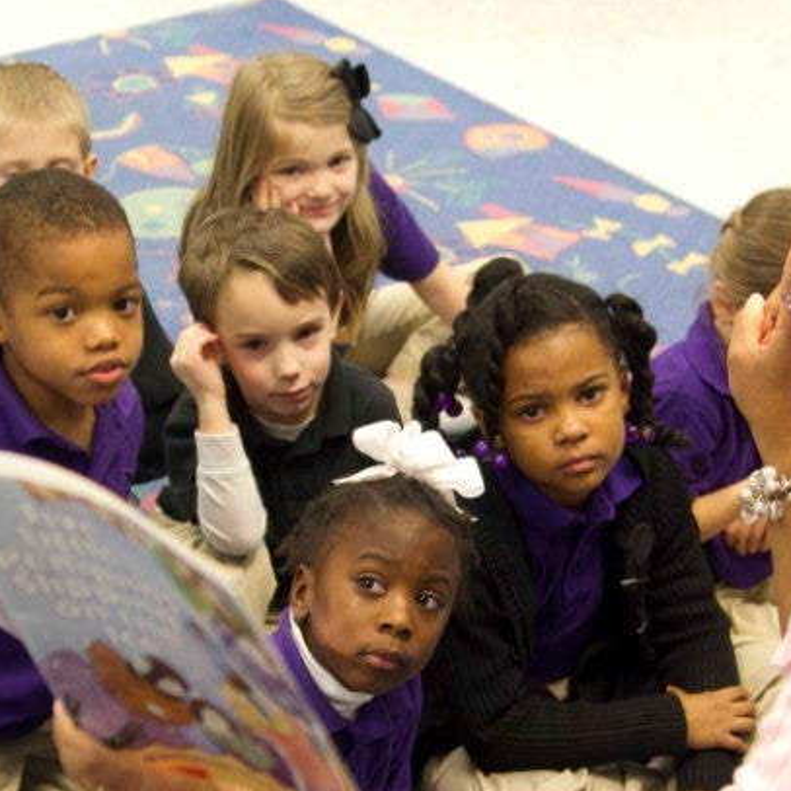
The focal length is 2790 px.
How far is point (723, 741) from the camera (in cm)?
246.2
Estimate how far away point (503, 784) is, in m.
2.443
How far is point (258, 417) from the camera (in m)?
2.573
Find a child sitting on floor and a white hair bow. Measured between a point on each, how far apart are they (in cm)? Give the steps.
Child sitting on floor: at (34, 414), depth ≈ 231.8 cm
White hair bow: at (415, 458), depth ≈ 227.8 cm
Offset in the image plane ≈ 32.1 cm
Depth offset = 231.8 - 227.8 = 4.0 cm
Total distance = √(offset in the image plane² + depth offset²) = √(32.1² + 4.0²) = 32.3 cm
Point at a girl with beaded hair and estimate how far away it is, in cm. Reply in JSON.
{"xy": [573, 599], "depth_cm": 249.5}
